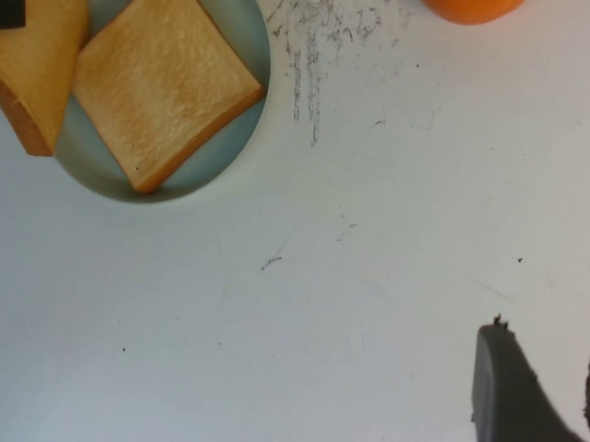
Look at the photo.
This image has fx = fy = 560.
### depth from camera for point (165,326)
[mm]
412

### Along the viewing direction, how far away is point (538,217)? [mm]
339

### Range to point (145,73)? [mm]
397

